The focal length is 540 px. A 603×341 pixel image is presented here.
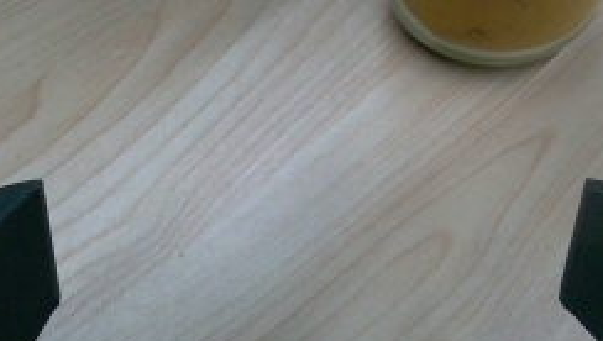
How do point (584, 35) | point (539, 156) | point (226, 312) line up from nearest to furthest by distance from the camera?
1. point (226, 312)
2. point (539, 156)
3. point (584, 35)

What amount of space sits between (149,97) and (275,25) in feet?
0.170

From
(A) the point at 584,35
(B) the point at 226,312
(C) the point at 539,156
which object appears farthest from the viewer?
(A) the point at 584,35

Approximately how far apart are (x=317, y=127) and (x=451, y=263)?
5.6cm

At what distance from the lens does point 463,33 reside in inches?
6.50

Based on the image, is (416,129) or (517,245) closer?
(517,245)

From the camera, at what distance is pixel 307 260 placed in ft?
0.464

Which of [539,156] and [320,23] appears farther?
[320,23]

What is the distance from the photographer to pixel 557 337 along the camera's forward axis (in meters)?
0.132

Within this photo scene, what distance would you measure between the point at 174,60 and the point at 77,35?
0.038 meters

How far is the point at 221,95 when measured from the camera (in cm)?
17.3

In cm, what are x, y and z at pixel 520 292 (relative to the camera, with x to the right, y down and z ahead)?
(5.5, 3.1, 13.8)

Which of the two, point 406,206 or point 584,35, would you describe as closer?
point 406,206

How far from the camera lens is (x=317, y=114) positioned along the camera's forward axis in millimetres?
169

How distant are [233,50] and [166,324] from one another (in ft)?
0.316

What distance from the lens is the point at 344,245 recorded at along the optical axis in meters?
0.144

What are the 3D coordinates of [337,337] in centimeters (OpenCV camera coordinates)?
(0.9, 4.1, 13.0)

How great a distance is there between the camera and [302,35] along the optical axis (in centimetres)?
18.9

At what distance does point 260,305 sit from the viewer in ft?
0.441

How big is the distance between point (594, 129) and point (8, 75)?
188 mm

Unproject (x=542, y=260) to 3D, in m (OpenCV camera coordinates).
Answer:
(0.063, 0.024, 0.143)

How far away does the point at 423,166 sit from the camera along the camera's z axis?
15.9cm

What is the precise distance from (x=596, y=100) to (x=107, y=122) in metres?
0.153
